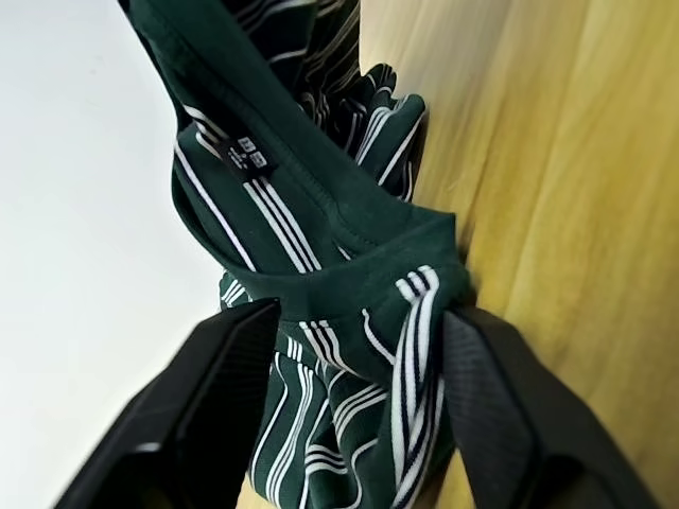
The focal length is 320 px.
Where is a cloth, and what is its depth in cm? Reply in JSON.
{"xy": [362, 267], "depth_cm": 10.3}
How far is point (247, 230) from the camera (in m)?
0.123
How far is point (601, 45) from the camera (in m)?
0.086
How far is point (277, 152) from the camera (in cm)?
11.7
